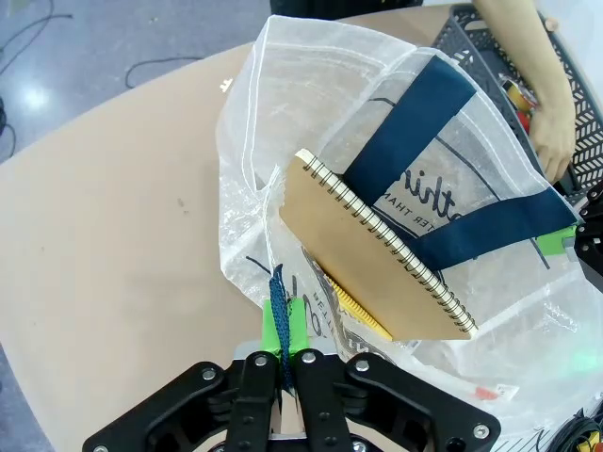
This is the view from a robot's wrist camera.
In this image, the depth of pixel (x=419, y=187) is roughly 0.233 m.
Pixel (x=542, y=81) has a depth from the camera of 0.299 m.
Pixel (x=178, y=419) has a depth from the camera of 0.083 m.
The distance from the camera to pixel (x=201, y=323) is 0.354 m.
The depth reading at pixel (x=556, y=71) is 0.283 m.
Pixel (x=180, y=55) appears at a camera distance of 1.336 m.
